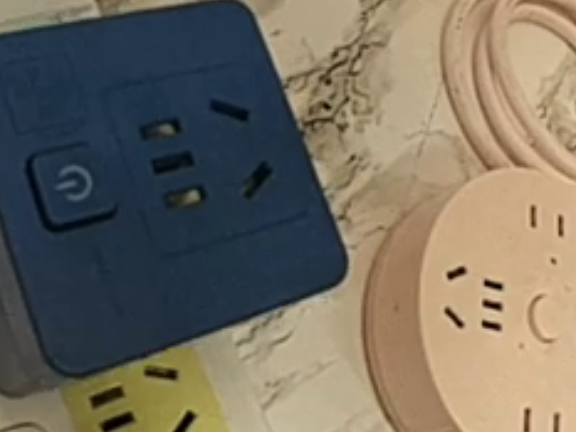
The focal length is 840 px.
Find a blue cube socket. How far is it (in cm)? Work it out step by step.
Position in the image: (156, 235)
Endpoints: (68, 26), (177, 343)
Apparent span = sqrt((177 - 68)**2 + (343 - 26)**2) = 335 px
Actual span ~ 5.7 cm
Depth = focal length * actual span / apparent span = 840 * 5.7 / 335 = 14.3 cm
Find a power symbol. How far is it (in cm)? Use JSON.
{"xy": [67, 188], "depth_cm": 13.1}
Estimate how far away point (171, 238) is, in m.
0.14
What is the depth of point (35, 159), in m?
0.13
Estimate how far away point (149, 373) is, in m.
0.19
